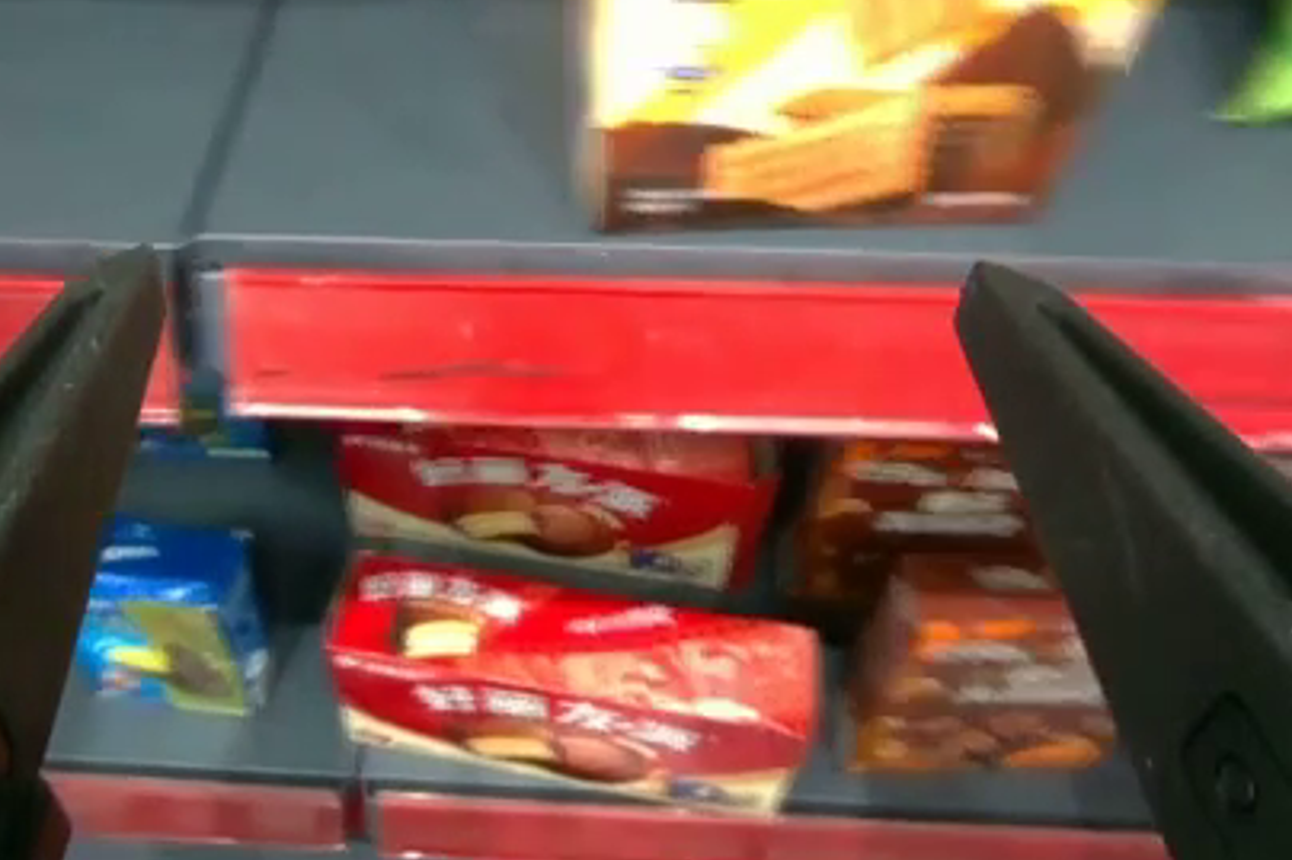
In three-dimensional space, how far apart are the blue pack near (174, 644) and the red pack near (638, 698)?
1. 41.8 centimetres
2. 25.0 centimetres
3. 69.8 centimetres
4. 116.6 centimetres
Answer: 2. 25.0 centimetres
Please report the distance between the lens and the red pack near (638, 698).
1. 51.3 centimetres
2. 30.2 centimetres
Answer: 1. 51.3 centimetres
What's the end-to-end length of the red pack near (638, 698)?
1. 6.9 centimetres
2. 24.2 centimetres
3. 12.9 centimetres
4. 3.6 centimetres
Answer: 2. 24.2 centimetres
